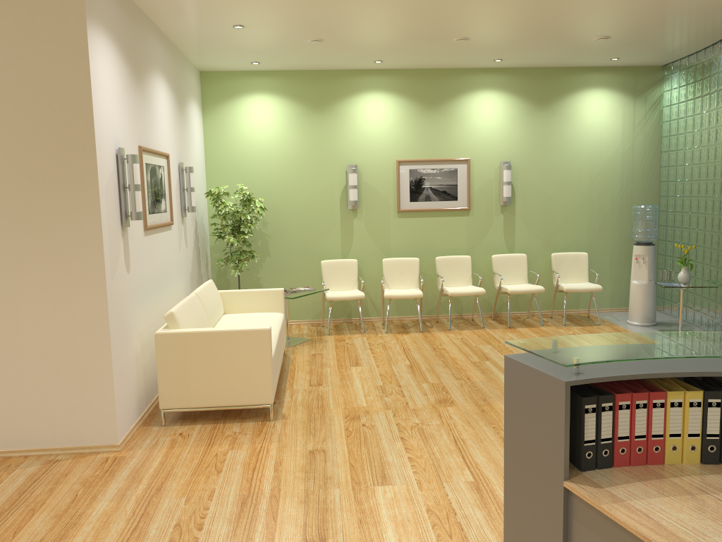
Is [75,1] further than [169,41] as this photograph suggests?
No

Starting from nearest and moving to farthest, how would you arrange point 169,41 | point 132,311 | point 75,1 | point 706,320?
1. point 75,1
2. point 132,311
3. point 169,41
4. point 706,320

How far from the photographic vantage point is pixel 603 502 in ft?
6.81

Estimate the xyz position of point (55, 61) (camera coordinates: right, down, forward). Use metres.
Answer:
(-1.98, -1.35, 4.04)

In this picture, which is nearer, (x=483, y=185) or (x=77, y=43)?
(x=77, y=43)

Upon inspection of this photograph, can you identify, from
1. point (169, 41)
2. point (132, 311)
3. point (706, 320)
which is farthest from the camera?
point (706, 320)

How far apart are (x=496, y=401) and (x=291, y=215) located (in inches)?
164

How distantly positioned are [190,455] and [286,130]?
500cm

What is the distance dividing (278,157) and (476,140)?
8.70 ft

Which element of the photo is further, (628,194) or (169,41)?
(628,194)

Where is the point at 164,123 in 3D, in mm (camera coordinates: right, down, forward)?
(-1896, -1427, 6038)

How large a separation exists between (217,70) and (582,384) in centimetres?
704

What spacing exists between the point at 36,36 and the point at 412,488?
3.69m

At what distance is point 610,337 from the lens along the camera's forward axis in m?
2.56

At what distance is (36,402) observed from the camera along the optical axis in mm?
4301

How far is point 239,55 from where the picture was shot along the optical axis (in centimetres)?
718

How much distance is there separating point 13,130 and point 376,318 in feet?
17.6

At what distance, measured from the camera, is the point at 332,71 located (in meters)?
8.14

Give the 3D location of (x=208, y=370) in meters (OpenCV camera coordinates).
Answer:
(-1.17, 0.76, 4.79)

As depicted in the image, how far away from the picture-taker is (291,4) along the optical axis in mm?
5310

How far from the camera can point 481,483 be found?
12.3 feet

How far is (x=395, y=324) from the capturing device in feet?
27.3

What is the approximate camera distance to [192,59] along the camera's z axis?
7.34 m
